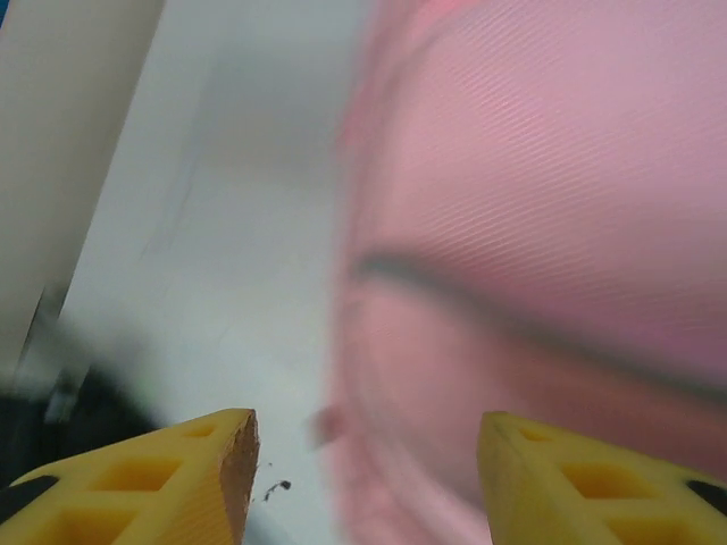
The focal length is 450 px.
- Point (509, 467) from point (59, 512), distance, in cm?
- Approximately 6.8 centimetres.
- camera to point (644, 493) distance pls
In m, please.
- Approximately 0.063 metres.
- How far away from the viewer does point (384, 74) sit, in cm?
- Approximately 31.9 centimetres.
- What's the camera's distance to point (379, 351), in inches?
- Approximately 10.9 inches.
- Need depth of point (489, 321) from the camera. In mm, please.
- Approximately 238 millimetres.
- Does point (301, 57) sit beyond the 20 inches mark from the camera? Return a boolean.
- False
